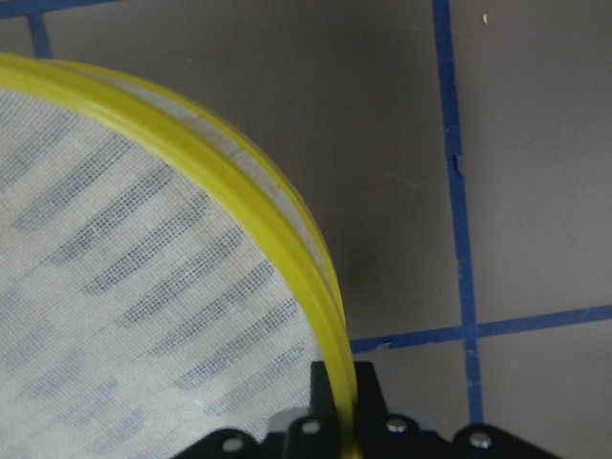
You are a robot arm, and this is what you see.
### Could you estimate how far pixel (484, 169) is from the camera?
It's roughly 28.1 centimeters from the lens.

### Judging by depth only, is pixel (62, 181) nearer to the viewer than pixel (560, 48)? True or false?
true

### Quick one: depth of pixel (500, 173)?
Looks like 28.1 centimeters.

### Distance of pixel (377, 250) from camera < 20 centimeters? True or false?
false

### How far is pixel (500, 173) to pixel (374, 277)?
Approximately 10.4 centimeters.

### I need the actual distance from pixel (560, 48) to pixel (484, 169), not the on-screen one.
About 8.4 centimeters.

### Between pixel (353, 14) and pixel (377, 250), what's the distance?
I'd say 14.4 centimeters.

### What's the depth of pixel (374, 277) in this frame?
Somewhere near 29.2 centimeters.

